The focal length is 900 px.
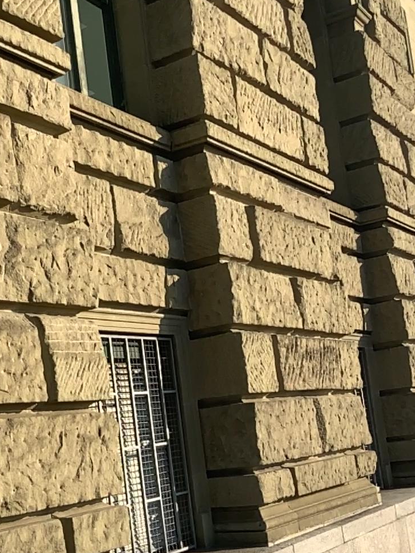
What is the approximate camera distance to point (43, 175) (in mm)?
4891

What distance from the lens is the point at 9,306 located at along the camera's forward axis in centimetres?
426

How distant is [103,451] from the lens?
468cm

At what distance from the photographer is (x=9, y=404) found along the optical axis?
4078 mm

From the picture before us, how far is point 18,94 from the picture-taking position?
480 centimetres
